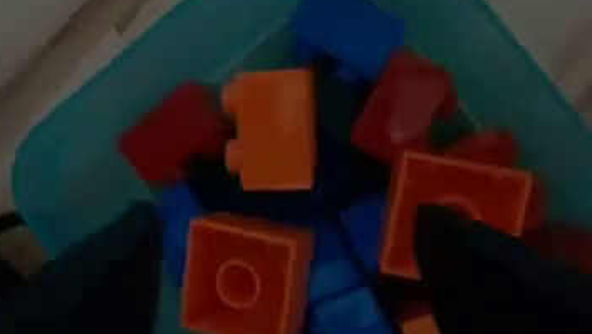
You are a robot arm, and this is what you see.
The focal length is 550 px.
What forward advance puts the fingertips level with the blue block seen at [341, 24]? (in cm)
Around 6.8 cm forward.
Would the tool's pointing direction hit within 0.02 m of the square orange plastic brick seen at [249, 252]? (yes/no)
no
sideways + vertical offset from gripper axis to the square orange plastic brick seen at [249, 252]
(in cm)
It's 1.0 cm left and 2.9 cm down.
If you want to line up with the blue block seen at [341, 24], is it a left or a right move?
Easy: right.
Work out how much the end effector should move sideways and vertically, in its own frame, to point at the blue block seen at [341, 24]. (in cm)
Go 1.8 cm right and 3.2 cm up.
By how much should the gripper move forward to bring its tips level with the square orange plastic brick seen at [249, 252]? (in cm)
Looks like 3.8 cm.
